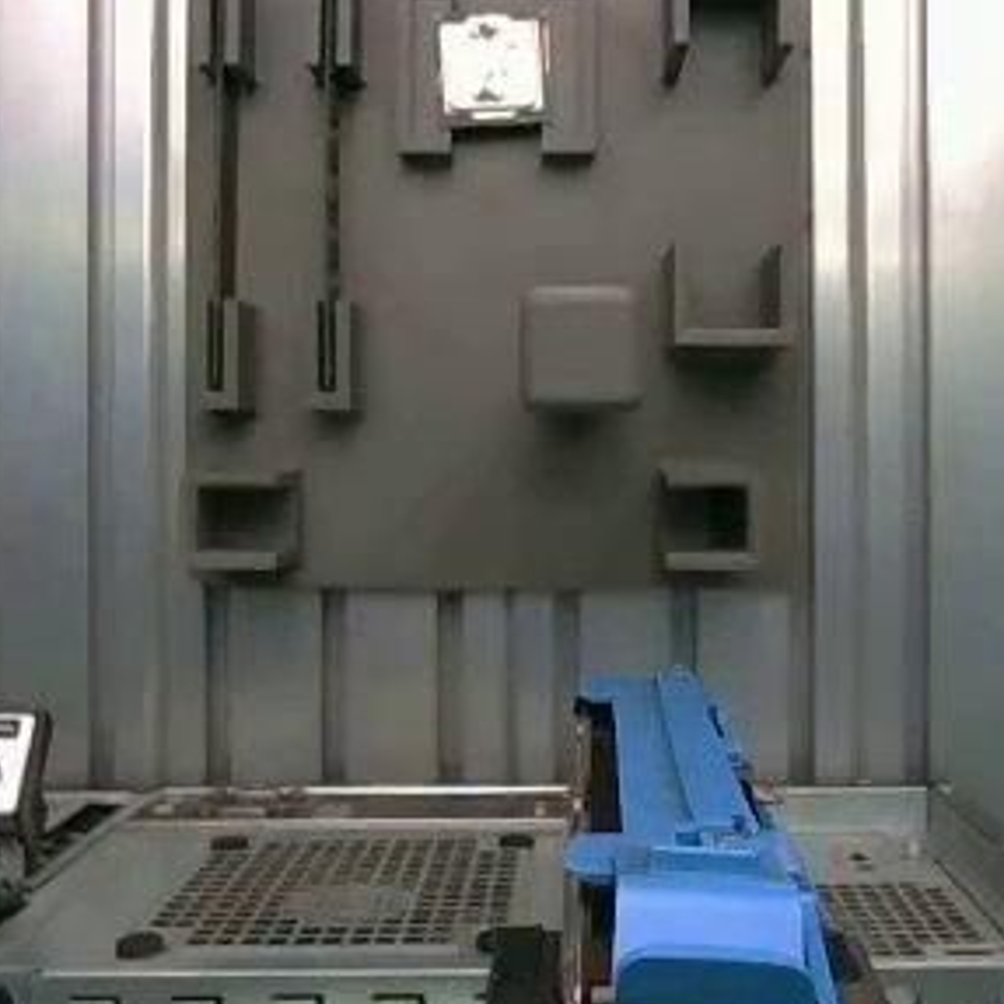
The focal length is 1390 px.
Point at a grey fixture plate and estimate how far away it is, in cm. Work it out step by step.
Location: (505, 267)
Edge pixels: (187, 267), (806, 267)
Size in the image = 806 - 187 = 619 px
Actual size ~ 20.2 cm
Distance from the camera = focal length * actual size / size in the image = 1390 * 20.2 / 619 = 45.4 cm
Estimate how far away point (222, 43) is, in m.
0.440
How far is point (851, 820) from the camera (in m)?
0.456
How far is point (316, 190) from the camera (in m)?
0.460
